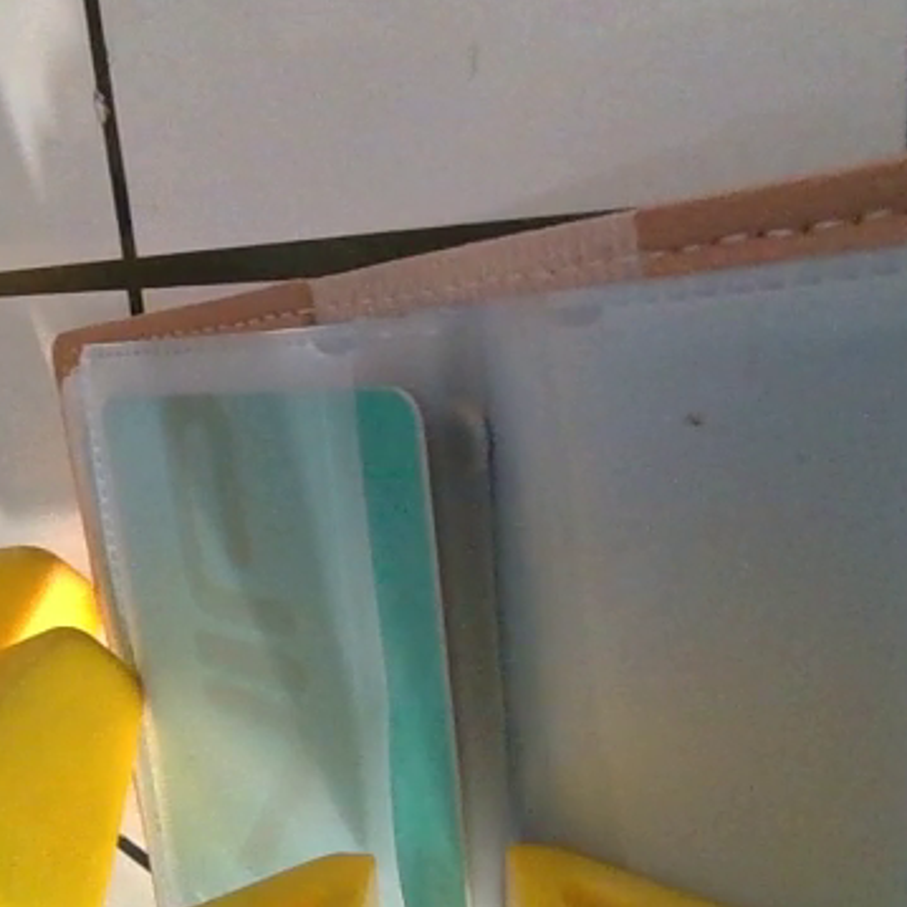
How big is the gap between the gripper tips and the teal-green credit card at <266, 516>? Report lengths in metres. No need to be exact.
It's 0.04 metres.
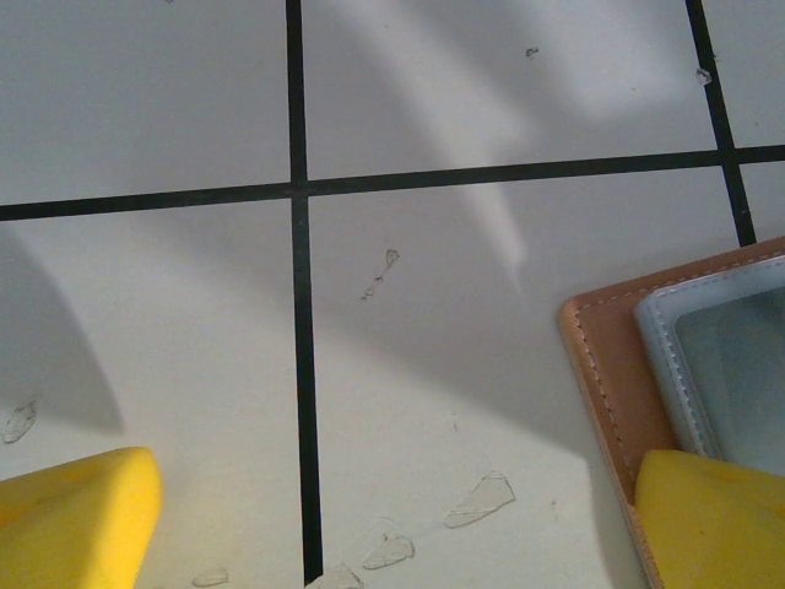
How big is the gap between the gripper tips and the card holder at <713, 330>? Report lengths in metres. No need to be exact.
It's 0.07 metres.
